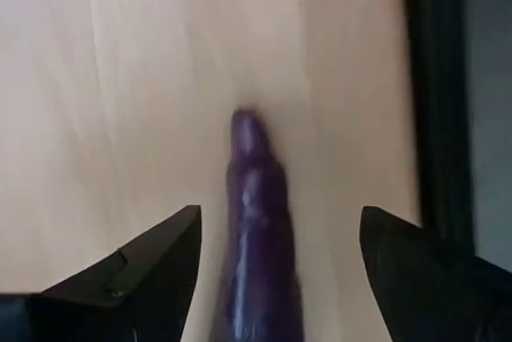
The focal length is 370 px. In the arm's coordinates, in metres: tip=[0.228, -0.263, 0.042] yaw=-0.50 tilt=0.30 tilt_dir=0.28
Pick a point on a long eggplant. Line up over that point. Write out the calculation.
Long eggplant: at (258, 223)
Where the gripper would land: (234, 188)
Error right in the picture: about 0.010 m
Error up in the picture: about -0.015 m
Picture right, in the arm's axes = (cos(yaw), sin(yaw)) = (cos(-0.50), sin(-0.50)) = (0.878, -0.479)
Picture up, in the arm's axes = (-sin(yaw), cos(yaw)) = (0.479, 0.878)
Move = error right * picture right + error up * picture up = 0.010 * (0.878, -0.479) + (-0.015) * (0.479, 0.878) = (0.002, -0.018) m
Goal = tip + move = (0.228, -0.263) + (0.002, -0.018) = (0.230, -0.281) m
Distance to move = sqrt(0.002^2 + (-0.018)^2) = 0.018 m
Already lined up (within 0.02 m)? 0.018 < 0.02, so yes
